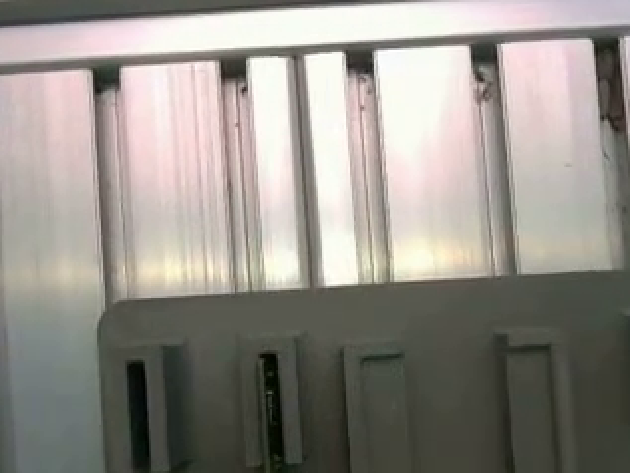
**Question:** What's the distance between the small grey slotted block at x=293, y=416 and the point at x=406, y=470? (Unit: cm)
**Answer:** 3.8

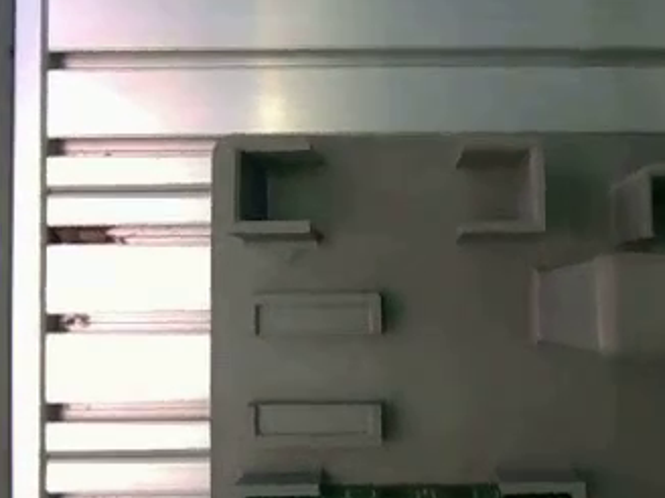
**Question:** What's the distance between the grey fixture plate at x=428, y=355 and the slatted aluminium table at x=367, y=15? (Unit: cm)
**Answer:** 15.6

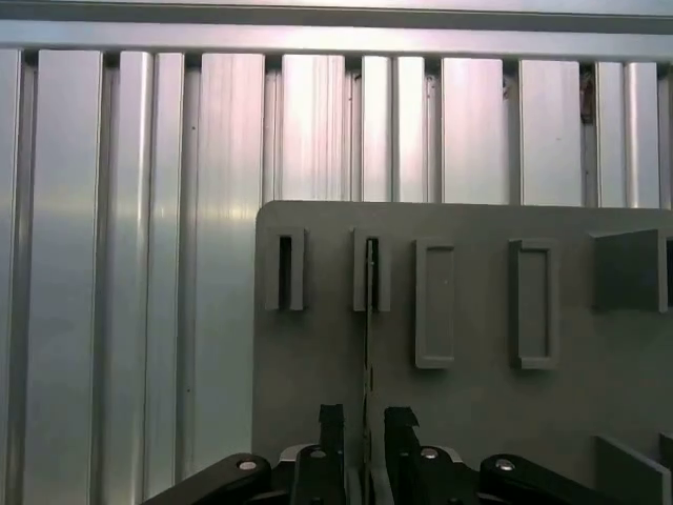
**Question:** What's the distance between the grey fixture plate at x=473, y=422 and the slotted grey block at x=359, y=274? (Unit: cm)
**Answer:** 9.0

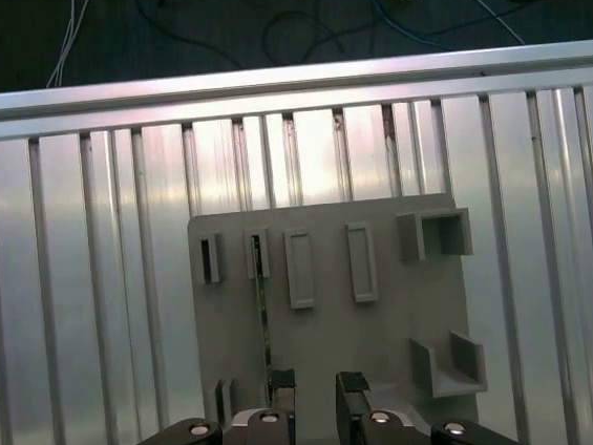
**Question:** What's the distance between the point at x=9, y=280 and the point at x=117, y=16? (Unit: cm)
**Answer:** 108.4

